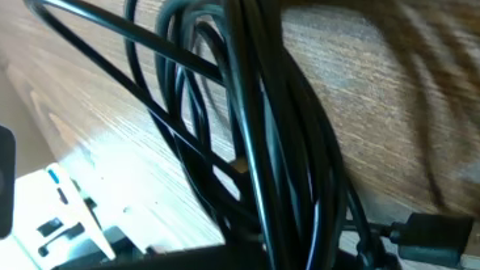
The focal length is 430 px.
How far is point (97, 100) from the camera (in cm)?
33.4
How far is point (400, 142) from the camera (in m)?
0.117
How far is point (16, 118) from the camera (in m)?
0.721
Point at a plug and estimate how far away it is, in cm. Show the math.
Position in the image: (445, 240)
Edge pixels: (454, 268), (460, 218)
Size in the image = √((460 - 454)² + (268 - 218)²) = 50 px
Actual size ≈ 1.3 cm
Distance = focal length × actual size / size in the image = 430 × 1.3 / 50 = 11.2 cm
